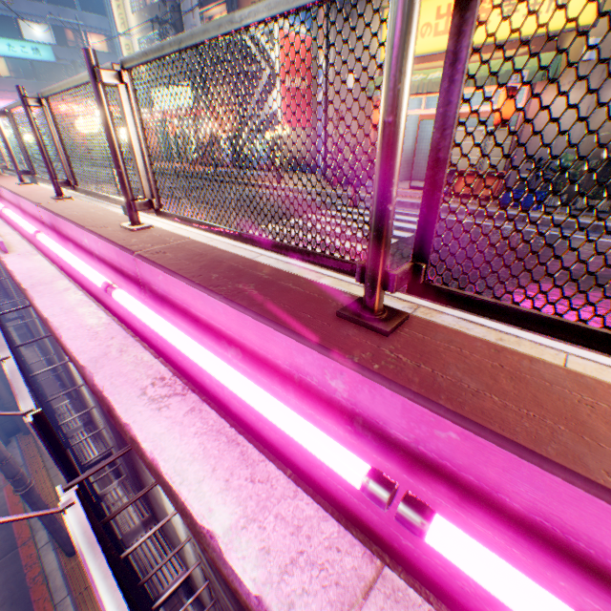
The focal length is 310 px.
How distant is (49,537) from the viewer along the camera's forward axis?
6.84 metres

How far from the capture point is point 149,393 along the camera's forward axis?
6.72ft

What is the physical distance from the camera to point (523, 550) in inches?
35.5

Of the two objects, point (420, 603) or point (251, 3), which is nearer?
point (420, 603)

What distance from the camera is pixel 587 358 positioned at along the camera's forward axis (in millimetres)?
3035

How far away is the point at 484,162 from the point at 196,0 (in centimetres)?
1510

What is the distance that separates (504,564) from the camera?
2.51 ft

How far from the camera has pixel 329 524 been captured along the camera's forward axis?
4.41 ft

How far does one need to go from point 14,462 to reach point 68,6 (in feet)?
144

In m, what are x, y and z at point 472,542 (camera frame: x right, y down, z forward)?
(0.44, 0.62, 0.80)

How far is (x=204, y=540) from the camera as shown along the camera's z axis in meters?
1.48

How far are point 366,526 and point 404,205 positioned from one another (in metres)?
9.53

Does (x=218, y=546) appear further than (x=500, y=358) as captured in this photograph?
Yes

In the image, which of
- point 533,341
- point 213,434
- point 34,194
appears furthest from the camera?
point 34,194

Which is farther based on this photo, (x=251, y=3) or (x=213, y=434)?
(x=251, y=3)

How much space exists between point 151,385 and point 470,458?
6.49ft

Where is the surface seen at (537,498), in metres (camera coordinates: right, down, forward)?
(0.62, 0.52, 0.81)

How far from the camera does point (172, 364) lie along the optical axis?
8.42ft

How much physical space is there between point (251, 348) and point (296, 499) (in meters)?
0.74

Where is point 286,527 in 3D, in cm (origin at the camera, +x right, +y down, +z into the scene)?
(-8, 97, 134)

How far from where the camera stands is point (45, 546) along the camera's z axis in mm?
6695

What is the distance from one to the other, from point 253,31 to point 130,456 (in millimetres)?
20103

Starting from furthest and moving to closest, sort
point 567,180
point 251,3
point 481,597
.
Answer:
point 251,3 → point 481,597 → point 567,180
